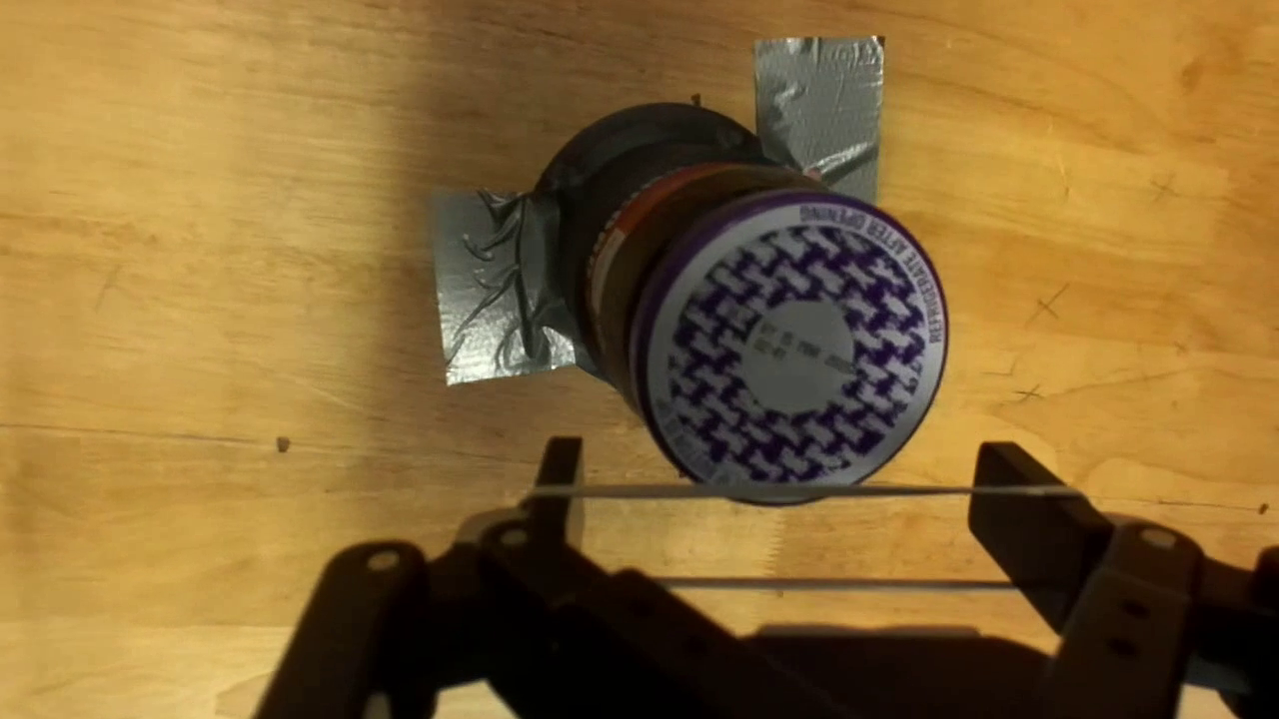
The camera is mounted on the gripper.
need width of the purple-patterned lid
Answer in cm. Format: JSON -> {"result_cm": 6.5}
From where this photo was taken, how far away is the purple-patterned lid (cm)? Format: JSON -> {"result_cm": 14.4}
